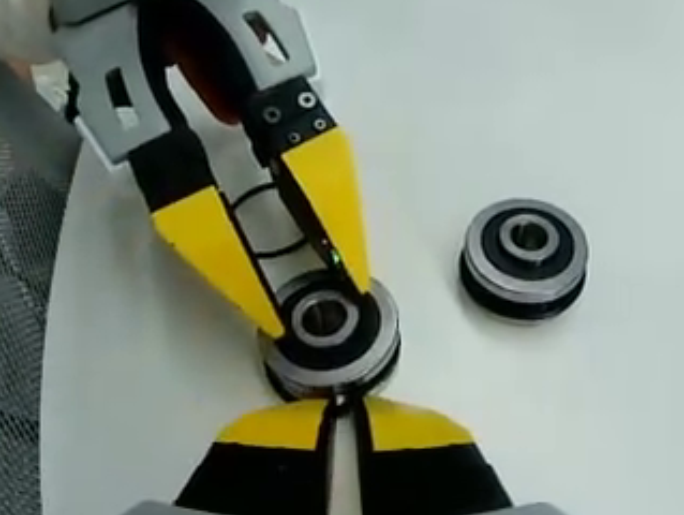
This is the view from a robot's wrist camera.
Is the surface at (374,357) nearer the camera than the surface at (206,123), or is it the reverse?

Weighing the surface at (374,357) against the surface at (206,123) for camera distance, the nearer is the surface at (374,357).

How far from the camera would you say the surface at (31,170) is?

Seen from the camera, the surface at (31,170) lies at a depth of 229 millimeters.

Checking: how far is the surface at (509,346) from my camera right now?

From the lens, the surface at (509,346) is about 134 millimeters away.

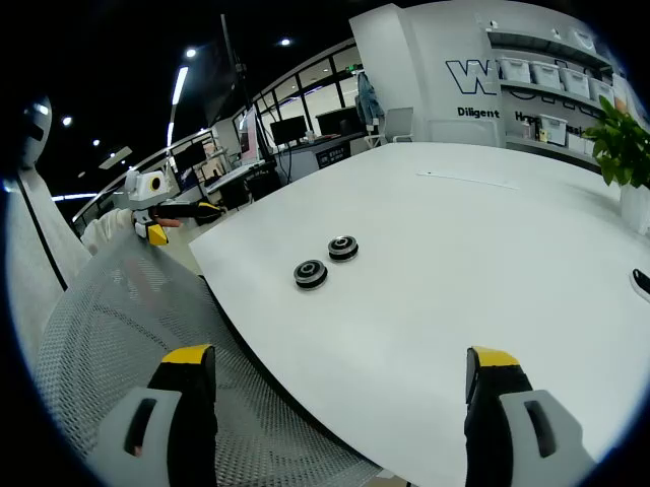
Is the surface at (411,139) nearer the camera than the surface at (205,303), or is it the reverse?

Weighing the surface at (411,139) against the surface at (205,303) for camera distance, the nearer is the surface at (205,303).

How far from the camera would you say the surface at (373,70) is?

Seen from the camera, the surface at (373,70) lies at a depth of 1943 millimeters.

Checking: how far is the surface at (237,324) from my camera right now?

From the lens, the surface at (237,324) is about 246 millimeters away.

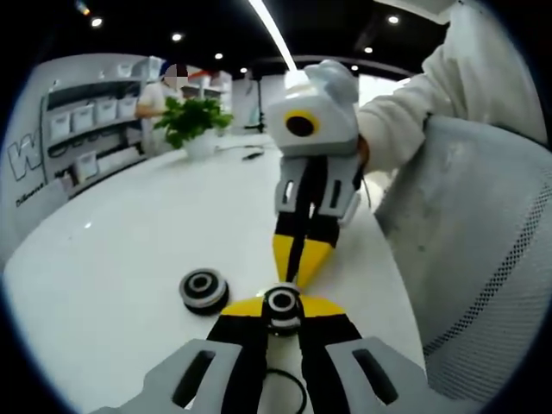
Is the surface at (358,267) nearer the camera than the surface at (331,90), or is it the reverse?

Weighing the surface at (358,267) against the surface at (331,90) for camera distance, the nearer is the surface at (331,90).

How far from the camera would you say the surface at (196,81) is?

Seen from the camera, the surface at (196,81) lies at a depth of 2600 millimeters.

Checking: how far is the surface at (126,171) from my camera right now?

From the lens, the surface at (126,171) is about 740 millimeters away.

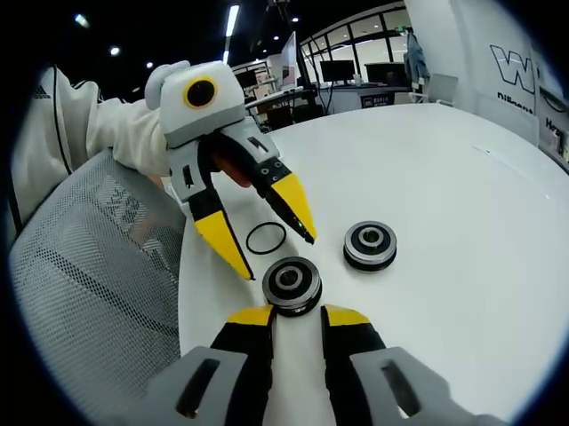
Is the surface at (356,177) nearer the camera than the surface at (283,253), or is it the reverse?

Weighing the surface at (356,177) against the surface at (283,253) for camera distance, the nearer is the surface at (283,253).

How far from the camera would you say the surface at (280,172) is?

Seen from the camera, the surface at (280,172) lies at a depth of 131 millimeters.

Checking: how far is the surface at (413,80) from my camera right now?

From the lens, the surface at (413,80) is about 1445 millimeters away.

